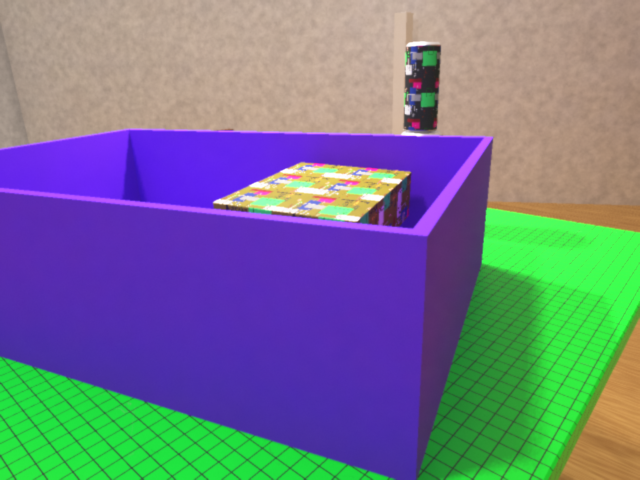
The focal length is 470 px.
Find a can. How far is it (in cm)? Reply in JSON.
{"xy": [422, 87], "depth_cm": 72.3}
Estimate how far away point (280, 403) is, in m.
0.330
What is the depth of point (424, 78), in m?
0.719
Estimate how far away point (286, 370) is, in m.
0.318
